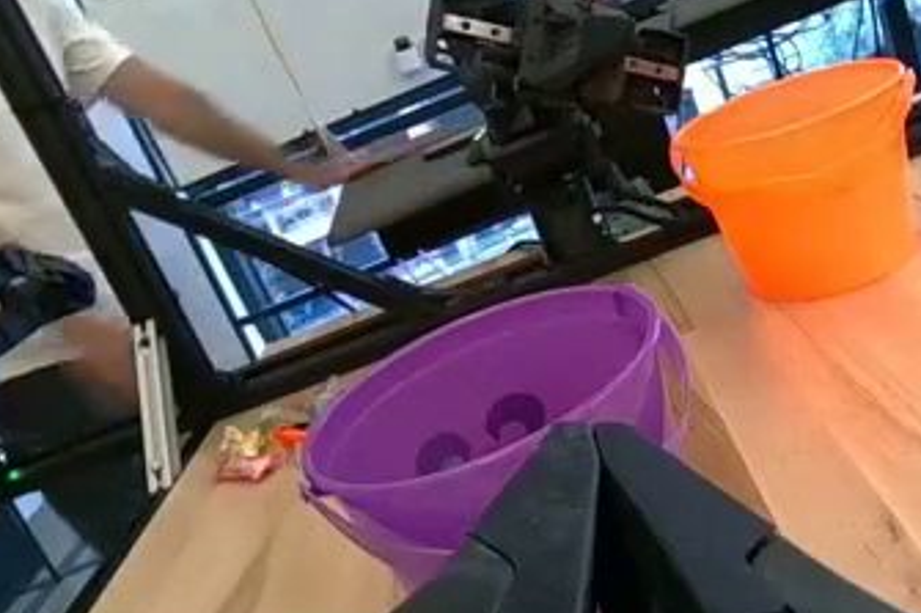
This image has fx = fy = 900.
Is the tool tip left of the orange bucket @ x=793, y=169? (Y/N) Y.
How far forward until the jaws are level with the orange bucket? Approx. 41.7 cm.
